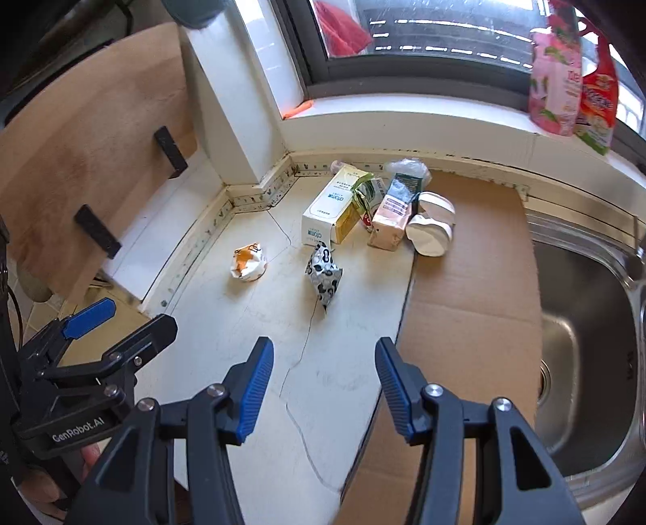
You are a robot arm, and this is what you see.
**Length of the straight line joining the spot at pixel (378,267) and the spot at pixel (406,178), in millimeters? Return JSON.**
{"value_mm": 128}

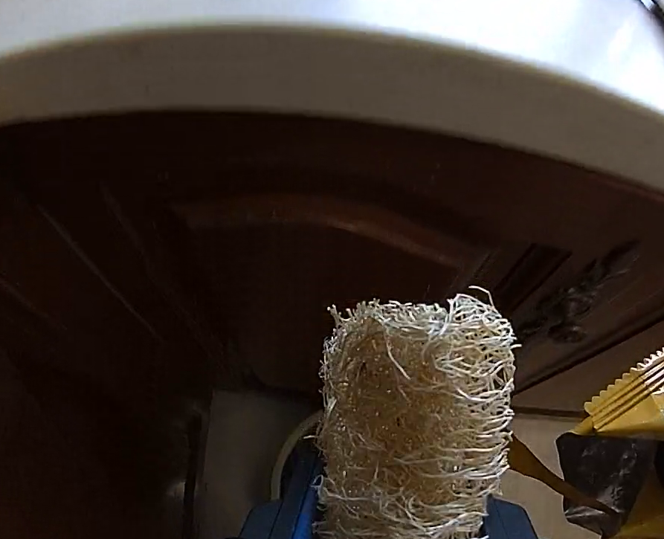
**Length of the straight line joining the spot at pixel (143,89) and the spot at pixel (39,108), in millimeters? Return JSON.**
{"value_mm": 51}

